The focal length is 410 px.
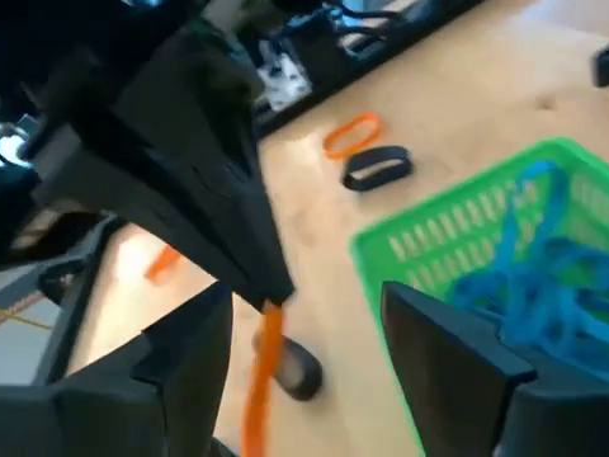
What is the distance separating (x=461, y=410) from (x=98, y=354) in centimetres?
37.5

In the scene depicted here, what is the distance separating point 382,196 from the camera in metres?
0.325

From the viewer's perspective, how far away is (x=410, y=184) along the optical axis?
319mm

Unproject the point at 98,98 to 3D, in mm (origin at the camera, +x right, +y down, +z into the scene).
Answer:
(-61, -39, 118)

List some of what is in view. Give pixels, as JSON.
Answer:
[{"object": "orange rubber band", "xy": [261, 368]}]

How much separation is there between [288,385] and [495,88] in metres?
0.288

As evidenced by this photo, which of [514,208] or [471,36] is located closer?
[514,208]

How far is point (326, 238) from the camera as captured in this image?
32.3 centimetres

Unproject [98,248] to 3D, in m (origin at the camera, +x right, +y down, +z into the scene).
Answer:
(-0.266, 0.025, 0.510)

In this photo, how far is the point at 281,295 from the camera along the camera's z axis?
5.01 inches

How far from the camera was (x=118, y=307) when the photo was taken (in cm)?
40.5

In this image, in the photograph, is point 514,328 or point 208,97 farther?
point 514,328

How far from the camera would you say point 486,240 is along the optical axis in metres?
0.224

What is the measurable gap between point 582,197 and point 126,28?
0.651ft

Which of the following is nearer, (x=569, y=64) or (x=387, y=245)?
(x=387, y=245)

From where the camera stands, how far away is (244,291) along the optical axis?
12.8 cm

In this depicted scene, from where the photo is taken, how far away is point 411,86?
41.7cm

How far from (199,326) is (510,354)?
0.053 meters
